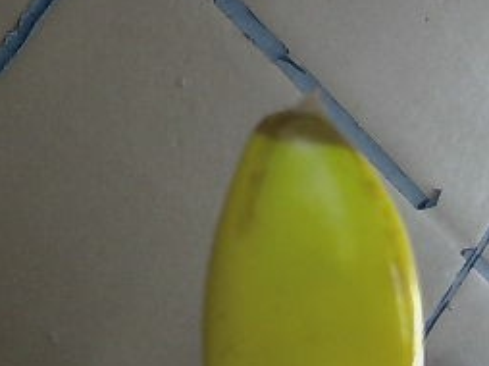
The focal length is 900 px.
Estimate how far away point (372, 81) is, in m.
0.482
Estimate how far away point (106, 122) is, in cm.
37.4
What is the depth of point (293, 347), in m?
0.155
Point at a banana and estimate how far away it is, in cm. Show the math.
Location: (310, 324)
Opposite edges: (205, 319), (420, 319)
Span in the image = 420 − 205 = 215 px
Actual span ≈ 3.9 cm
Depth = focal length × actual span / span in the image = 900 × 3.9 / 215 = 16.3 cm
